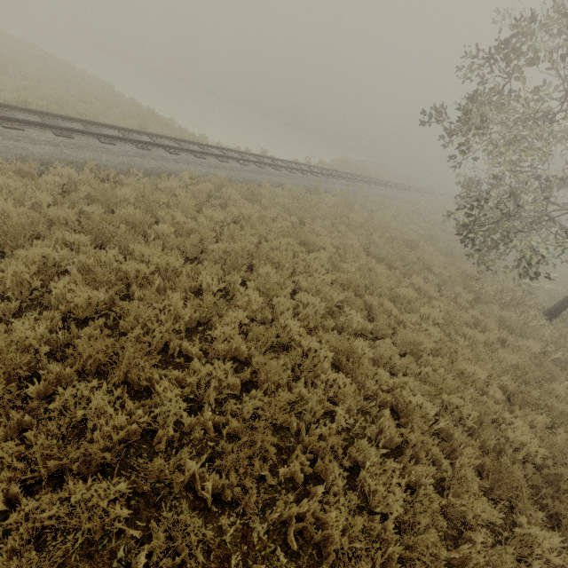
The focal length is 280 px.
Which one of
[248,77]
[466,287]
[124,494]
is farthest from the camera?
[248,77]

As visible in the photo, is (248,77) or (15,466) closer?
(15,466)

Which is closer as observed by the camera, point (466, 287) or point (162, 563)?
point (162, 563)

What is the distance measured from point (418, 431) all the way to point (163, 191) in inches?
372

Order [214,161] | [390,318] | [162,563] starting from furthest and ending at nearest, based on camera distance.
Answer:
[214,161] → [390,318] → [162,563]

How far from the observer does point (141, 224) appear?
7.21 meters

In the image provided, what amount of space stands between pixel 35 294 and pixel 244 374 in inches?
138

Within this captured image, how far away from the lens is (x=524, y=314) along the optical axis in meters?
10.1

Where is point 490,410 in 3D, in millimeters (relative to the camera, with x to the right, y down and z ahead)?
(3803, 2331, 5234)

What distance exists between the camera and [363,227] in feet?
42.2

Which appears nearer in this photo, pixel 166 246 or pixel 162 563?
pixel 162 563

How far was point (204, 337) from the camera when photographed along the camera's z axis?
5.12 meters

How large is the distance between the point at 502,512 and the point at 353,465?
7.47 ft

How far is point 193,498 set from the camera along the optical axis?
10.3 feet

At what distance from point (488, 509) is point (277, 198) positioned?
11.2 meters

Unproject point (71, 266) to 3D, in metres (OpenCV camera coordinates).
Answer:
(-3.80, -0.31, 5.08)

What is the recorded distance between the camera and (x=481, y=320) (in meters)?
8.66

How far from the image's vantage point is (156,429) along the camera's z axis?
11.8ft

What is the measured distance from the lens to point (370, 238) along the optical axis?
1234cm

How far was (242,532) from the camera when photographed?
10.0ft

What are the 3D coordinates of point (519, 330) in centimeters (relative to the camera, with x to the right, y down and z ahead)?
(743, 147, 896)
